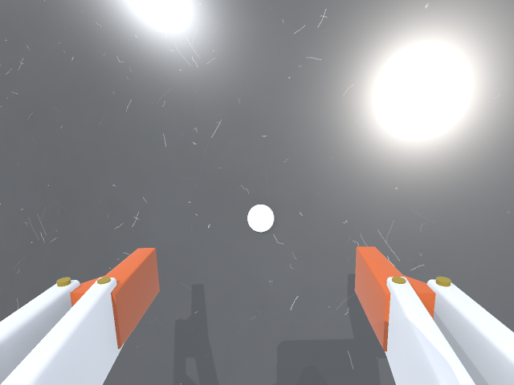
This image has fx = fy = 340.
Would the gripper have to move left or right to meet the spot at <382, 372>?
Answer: right
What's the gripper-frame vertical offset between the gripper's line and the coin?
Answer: up by 0.2 inches
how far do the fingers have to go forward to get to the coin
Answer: 2.6 inches
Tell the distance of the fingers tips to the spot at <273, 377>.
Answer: 3.9 inches
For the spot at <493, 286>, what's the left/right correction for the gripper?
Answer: right by 5.0 inches
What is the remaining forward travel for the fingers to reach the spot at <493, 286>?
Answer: 0.9 inches
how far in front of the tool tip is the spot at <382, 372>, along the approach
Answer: 0.9 inches
